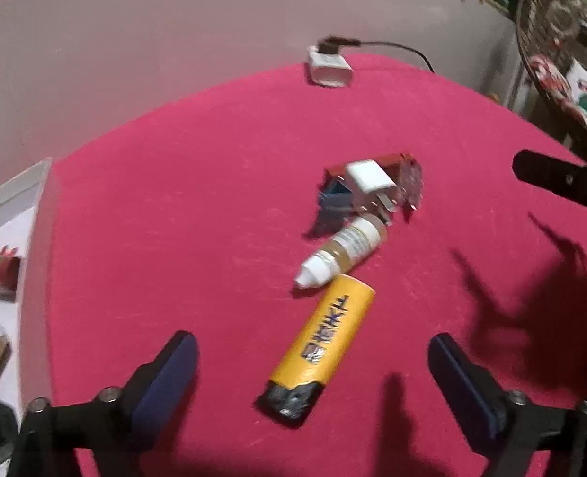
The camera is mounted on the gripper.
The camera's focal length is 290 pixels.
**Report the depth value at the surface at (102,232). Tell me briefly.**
Depth: 0.190 m.

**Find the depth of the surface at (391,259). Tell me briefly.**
Estimated at 0.174 m.

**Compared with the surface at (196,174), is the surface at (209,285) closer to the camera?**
Yes

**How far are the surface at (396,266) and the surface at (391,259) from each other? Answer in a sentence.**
It's about 0.006 m.

